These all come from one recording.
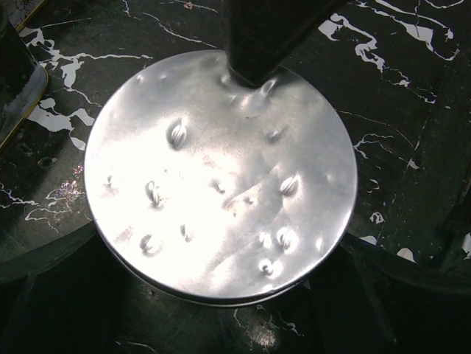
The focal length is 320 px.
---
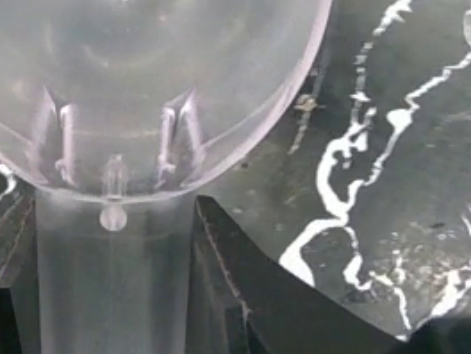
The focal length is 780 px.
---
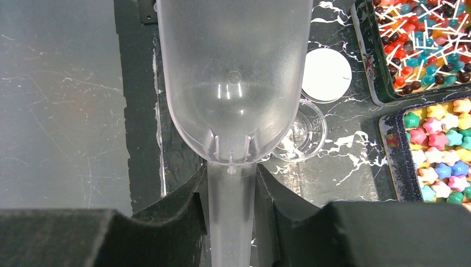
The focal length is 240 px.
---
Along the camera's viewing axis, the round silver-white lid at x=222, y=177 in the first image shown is 9.1 cm out.
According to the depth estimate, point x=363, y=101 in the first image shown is 18.9 cm from the camera.
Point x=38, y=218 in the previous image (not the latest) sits 12.2 cm from the camera.
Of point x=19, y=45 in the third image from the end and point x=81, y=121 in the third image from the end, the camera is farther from point x=81, y=121 in the third image from the end.
